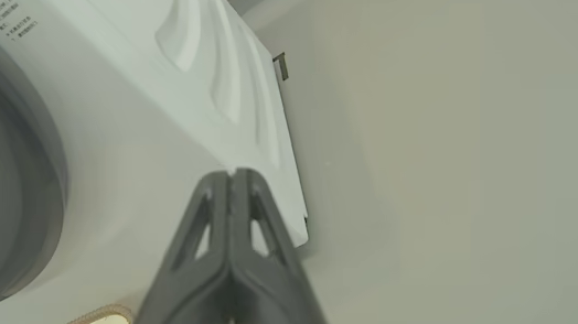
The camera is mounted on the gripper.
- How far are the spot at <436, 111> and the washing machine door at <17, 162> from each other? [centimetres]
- I get 50.9 cm.
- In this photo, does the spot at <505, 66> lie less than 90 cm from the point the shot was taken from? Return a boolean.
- True
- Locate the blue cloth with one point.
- I'd need a view that shows the blue cloth, and this one doesn't.
